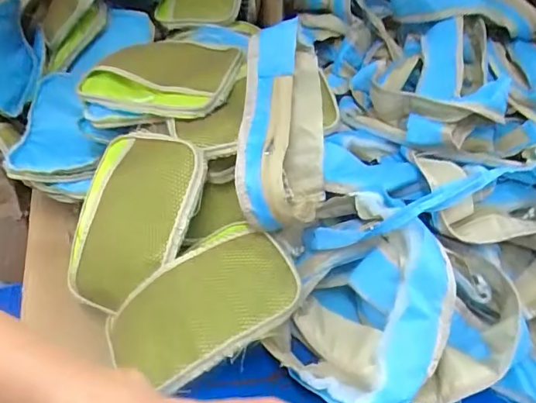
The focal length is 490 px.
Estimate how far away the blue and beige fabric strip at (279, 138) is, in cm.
52.1
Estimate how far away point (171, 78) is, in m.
0.574
